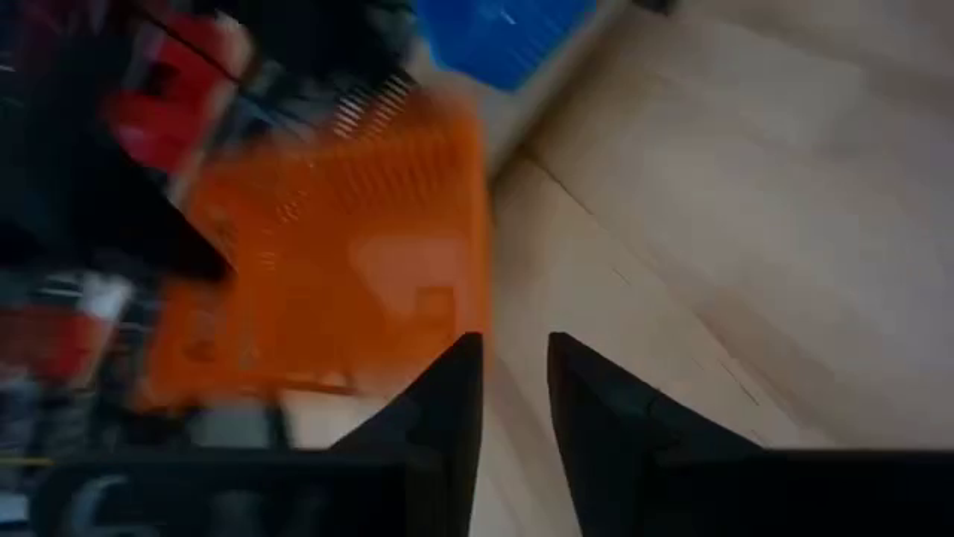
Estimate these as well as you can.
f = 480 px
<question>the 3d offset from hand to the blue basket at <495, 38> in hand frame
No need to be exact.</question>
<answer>0cm to the left; 9cm up; 23cm forward</answer>
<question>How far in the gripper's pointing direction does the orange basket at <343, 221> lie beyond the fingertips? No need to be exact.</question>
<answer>~16cm</answer>
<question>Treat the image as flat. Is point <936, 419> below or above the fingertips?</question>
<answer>below</answer>
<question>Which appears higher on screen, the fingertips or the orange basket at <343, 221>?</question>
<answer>the orange basket at <343, 221></answer>
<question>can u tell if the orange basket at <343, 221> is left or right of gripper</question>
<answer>left</answer>
